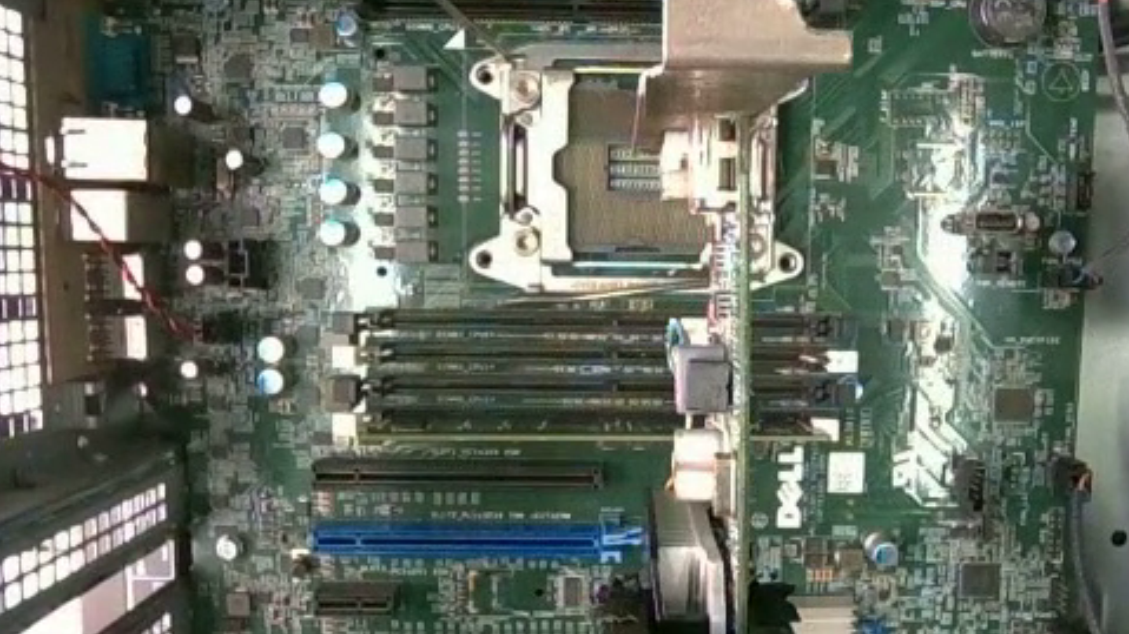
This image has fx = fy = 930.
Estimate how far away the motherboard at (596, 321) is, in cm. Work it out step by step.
Real size ≈ 30.1 cm
Edge pixels: (102, 321), (1080, 321)
Size in pixels = 1080 - 102 = 978 px
Distance = focal length × real size / size in pixels = 930 × 30.1 / 978 = 28.6 cm
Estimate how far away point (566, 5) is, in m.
0.280
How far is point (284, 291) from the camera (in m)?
0.288
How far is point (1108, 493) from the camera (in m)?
0.315
